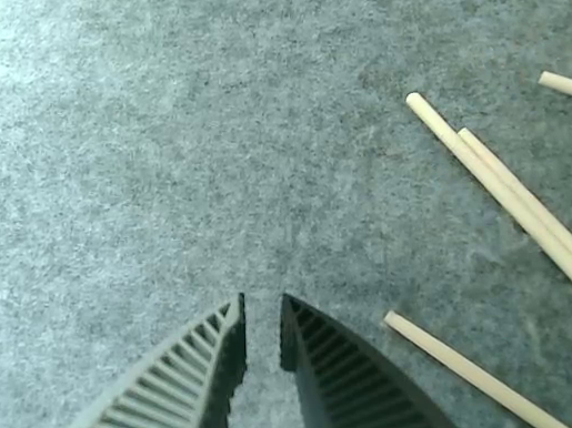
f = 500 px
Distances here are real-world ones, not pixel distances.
> What distance is there between the spot at pixel x=242, y=324 and the spot at pixel x=542, y=94?
14.3 centimetres
> How far is the spot at pixel x=444, y=109 away from the spot at pixel x=38, y=133?
16.5 centimetres
> Range to the spot at pixel x=542, y=94?
18.7 centimetres
> Compared with the spot at pixel x=251, y=189, is the spot at pixel x=290, y=323 closer to the camera?
Yep
